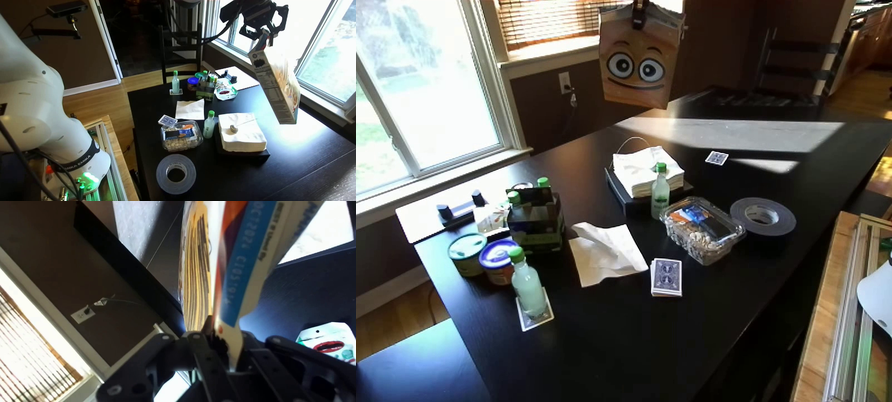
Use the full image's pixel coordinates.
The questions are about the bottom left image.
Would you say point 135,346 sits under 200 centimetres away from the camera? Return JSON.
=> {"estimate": true}
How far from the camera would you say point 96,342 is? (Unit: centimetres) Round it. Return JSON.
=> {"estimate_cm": 111}
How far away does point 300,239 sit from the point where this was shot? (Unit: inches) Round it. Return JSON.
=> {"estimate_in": 17}
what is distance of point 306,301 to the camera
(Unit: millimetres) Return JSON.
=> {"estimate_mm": 555}
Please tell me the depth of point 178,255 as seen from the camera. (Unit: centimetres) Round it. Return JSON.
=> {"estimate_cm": 73}
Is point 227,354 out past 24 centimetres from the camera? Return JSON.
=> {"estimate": false}
